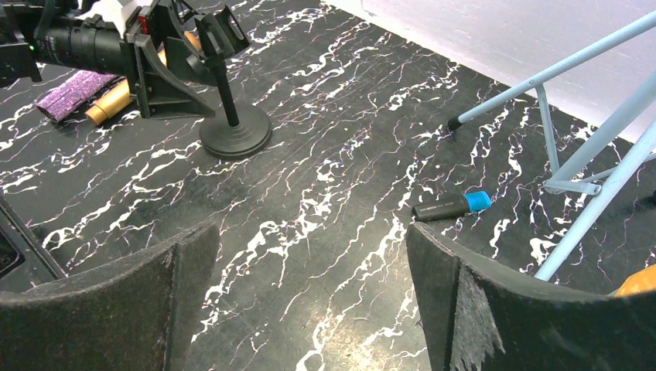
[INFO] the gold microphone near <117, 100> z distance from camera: 53.8 cm
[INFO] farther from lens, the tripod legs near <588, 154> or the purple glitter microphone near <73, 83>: the purple glitter microphone
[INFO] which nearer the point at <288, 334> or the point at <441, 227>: the point at <288, 334>
